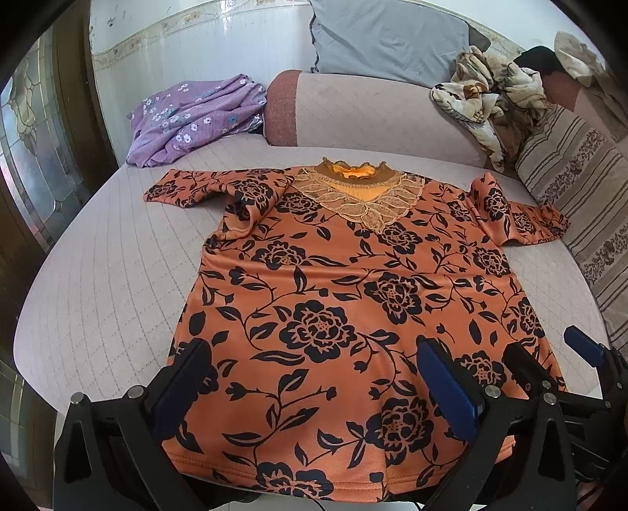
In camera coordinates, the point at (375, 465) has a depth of 15 centimeters.
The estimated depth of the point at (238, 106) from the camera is 59 centimeters.
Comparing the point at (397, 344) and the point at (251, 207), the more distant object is the point at (251, 207).
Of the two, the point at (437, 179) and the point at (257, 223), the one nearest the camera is the point at (257, 223).
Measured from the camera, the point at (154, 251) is 33 centimeters away.
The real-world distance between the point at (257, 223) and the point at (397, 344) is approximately 25 centimeters.
